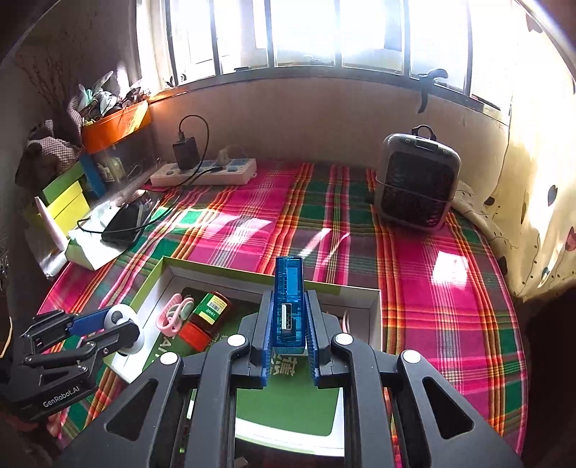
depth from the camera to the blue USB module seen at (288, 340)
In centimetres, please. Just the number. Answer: 9.8
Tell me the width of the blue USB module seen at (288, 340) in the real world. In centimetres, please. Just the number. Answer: 1.5
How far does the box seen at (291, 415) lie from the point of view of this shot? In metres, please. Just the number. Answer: 0.141
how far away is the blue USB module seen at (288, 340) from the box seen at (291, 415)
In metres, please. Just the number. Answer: 0.105
